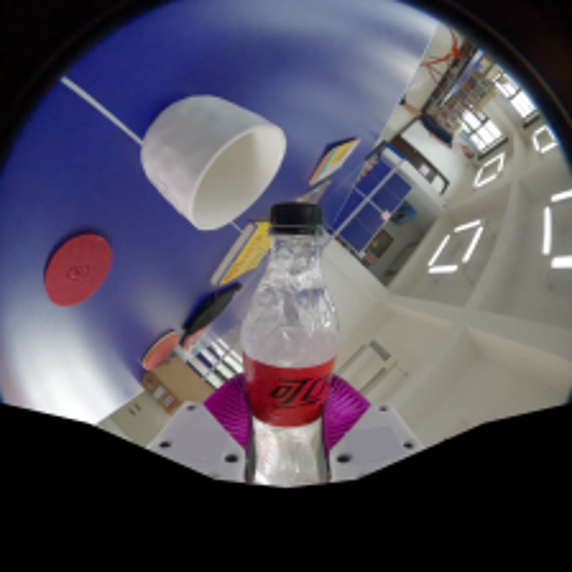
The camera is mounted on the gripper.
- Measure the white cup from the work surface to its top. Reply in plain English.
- I'd say 3.4 inches.
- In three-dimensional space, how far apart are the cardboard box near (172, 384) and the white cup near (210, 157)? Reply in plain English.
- 29.3 inches
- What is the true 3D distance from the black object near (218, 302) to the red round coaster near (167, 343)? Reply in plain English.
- ~8.9 inches
